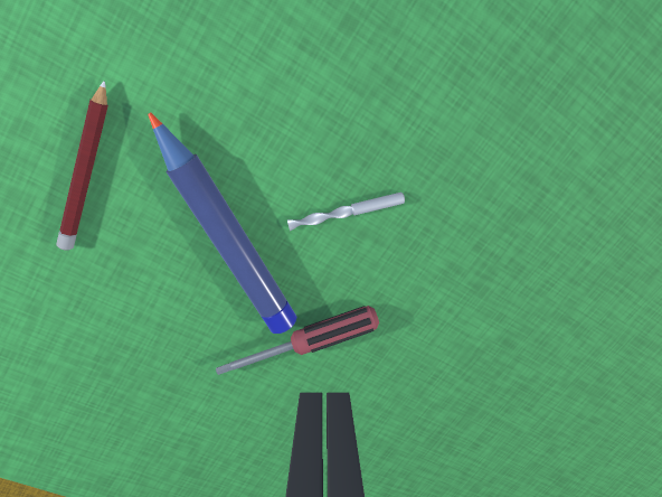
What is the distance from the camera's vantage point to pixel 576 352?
0.378 meters

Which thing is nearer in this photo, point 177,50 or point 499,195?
point 177,50

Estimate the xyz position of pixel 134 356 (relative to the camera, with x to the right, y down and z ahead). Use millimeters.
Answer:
(-124, 68, 323)

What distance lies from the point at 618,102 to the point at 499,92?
76 millimetres

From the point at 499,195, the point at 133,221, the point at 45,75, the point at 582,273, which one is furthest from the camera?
the point at 582,273

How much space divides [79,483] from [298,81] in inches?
12.18

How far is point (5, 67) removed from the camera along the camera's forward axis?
9.68 inches

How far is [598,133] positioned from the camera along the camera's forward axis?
1.011 ft

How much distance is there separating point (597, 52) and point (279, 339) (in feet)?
0.833

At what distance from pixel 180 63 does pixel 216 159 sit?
5.2cm

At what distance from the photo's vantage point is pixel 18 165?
0.265 metres

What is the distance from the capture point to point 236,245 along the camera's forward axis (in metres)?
0.283

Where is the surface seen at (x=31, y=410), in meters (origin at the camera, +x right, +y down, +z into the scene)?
(-0.191, 0.103, 0.328)

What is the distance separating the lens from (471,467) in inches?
16.18

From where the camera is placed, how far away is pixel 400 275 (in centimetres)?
32.8

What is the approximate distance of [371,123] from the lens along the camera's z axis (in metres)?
0.285

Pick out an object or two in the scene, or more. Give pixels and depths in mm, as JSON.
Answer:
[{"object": "screwdriver", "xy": [318, 336], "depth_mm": 319}, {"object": "pencil", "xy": [83, 168], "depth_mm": 263}, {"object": "marker", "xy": [224, 230], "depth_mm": 278}]

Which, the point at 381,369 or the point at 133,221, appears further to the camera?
the point at 381,369
